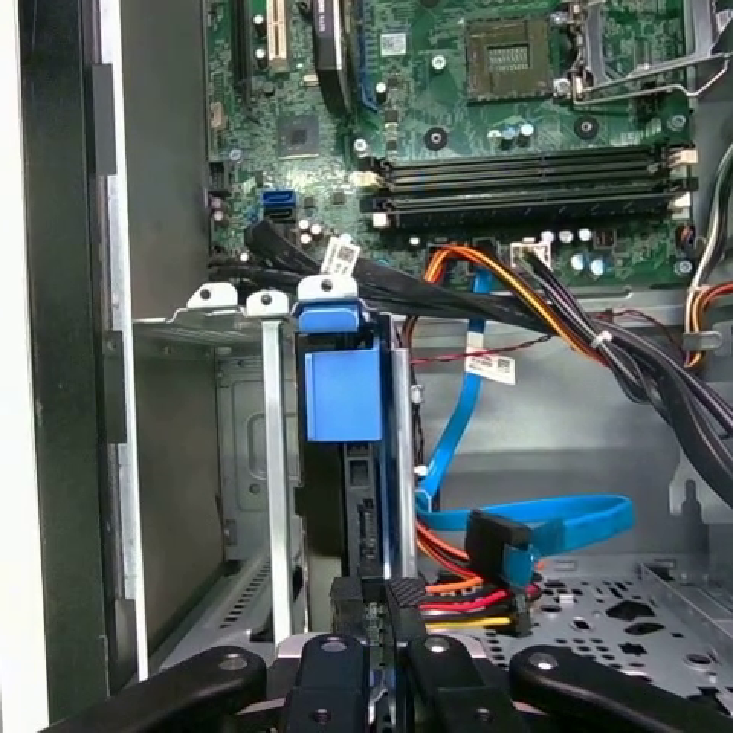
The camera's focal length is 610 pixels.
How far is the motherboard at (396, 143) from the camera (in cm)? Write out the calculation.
True span: about 24.0 cm
Endpoints: (209, 143), (689, 143)
Span in the image = 689 - 209 = 480 px
Distance = focal length * true span / span in the image = 610 * 24.0 / 480 = 30.5 cm
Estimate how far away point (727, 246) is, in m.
0.303
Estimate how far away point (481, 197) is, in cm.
30.1
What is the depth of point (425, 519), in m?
0.235
